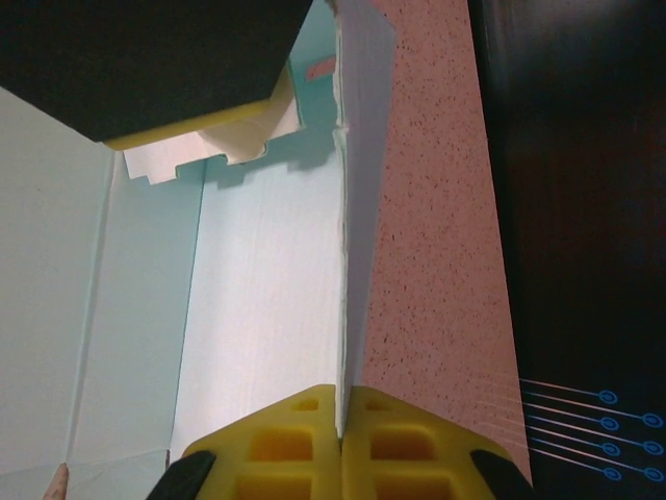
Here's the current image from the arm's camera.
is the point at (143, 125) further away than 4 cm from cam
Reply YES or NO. YES
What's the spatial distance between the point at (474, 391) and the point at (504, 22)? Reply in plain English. 35.2 cm
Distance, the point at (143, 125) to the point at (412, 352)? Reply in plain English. Somewhere around 26.9 cm.
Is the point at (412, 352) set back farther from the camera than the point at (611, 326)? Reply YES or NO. NO
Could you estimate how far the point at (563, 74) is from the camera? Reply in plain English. It's roughly 36.6 cm from the lens.
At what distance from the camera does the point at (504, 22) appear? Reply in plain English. Around 37.9 cm.
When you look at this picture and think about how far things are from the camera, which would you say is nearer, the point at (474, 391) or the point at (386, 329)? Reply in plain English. Going with the point at (386, 329).
